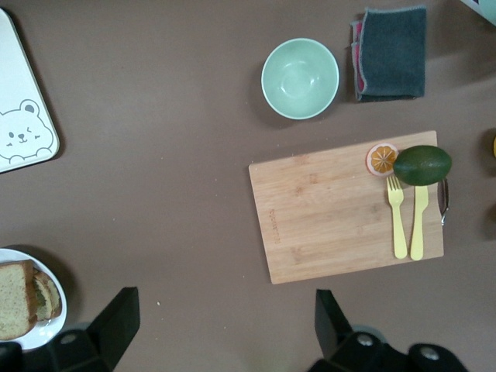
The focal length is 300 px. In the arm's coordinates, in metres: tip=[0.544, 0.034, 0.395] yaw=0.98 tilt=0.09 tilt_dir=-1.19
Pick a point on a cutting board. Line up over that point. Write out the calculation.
Cutting board: at (324, 209)
Spot straight below the gripper: (252, 179)
Gap right in the picture ≈ 0.130 m
Gap up in the picture ≈ -0.056 m
Picture right, in the arm's axes = (cos(yaw), sin(yaw)) = (cos(0.98), sin(0.98)) = (0.557, 0.830)
Picture up, in the arm's axes = (-sin(yaw), cos(yaw)) = (-0.830, 0.557)
Move = gap right × picture right + gap up × picture up = 0.130 × (0.557, 0.830) + (-0.056) × (-0.830, 0.557) = (0.119, 0.077) m
New position = tip + move = (0.544, 0.034) + (0.119, 0.077) = (0.663, 0.111) m
Length of the move = √(0.119² + 0.077²) = 0.142 m
Lined up before moving (within 0.02 m)? 0.142 ≥ 0.02, so no
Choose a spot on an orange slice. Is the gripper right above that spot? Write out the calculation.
Orange slice: at (381, 156)
Spot straight below the gripper: (252, 179)
Gap right in the picture ≈ 0.224 m
Gap up in the picture ≈ 0.041 m
Picture right, in the arm's axes = (cos(yaw), sin(yaw)) = (cos(0.98), sin(0.98)) = (0.557, 0.830)
Picture up, in the arm's axes = (-sin(yaw), cos(yaw)) = (-0.830, 0.557)
Move = gap right × picture right + gap up × picture up = 0.224 × (0.557, 0.830) + 0.041 × (-0.830, 0.557) = (0.091, 0.209) m
New position = tip + move = (0.544, 0.034) + (0.091, 0.209) = (0.635, 0.243) m
Length of the move = √(0.091² + 0.209²) = 0.228 m
Lined up (within 0.02 m)? 0.228 ≥ 0.02, so no
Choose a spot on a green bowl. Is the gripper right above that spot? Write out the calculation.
Green bowl: at (300, 73)
Spot straight below the gripper: (252, 179)
Gap right in the picture ≈ 0.080 m
Gap up in the picture ≈ 0.180 m
Picture right, in the arm's axes = (cos(yaw), sin(yaw)) = (cos(0.98), sin(0.98)) = (0.557, 0.830)
Picture up, in the arm's axes = (-sin(yaw), cos(yaw)) = (-0.830, 0.557)
Move = gap right × picture right + gap up × picture up = 0.080 × (0.557, 0.830) + 0.180 × (-0.830, 0.557) = (-0.105, 0.167) m
New position = tip + move = (0.544, 0.034) + (-0.105, 0.167) = (0.439, 0.201) m
Length of the move = √((-0.105)² + 0.167²) = 0.197 m
Lined up (within 0.02 m)? 0.197 ≥ 0.02, so no
